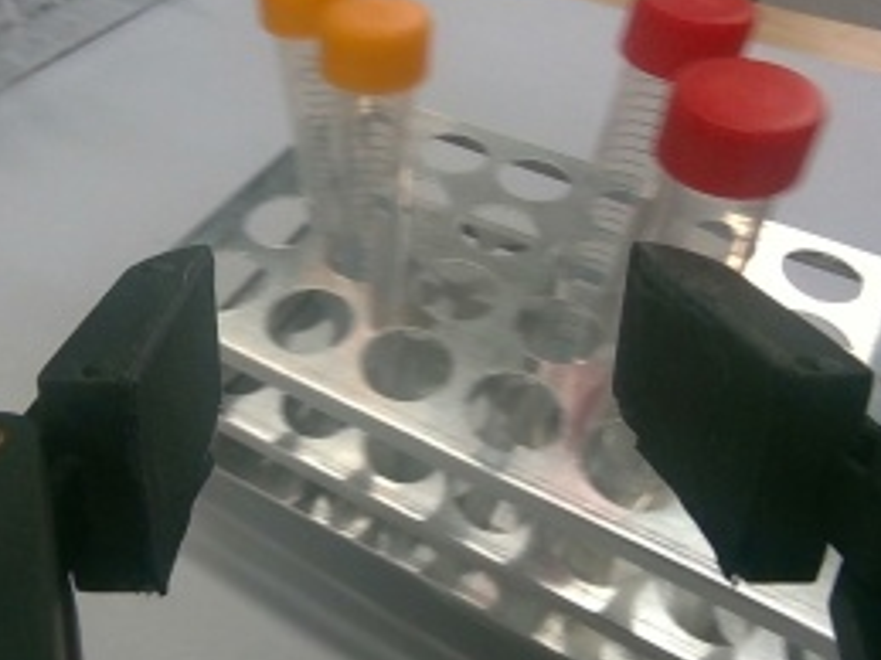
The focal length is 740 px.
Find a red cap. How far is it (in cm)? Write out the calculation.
Position in the image: (746, 107)
Edges: (667, 109), (812, 148)
Apparent size = √((812 - 667)² + (148 - 109)²) = 150 px
Physical size ≈ 2.0 cm
Depth = focal length · physical size / apparent size = 740 · 2.0 / 150 = 9.9 cm
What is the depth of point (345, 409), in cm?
14.5
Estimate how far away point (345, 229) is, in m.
0.162
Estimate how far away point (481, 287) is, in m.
0.164
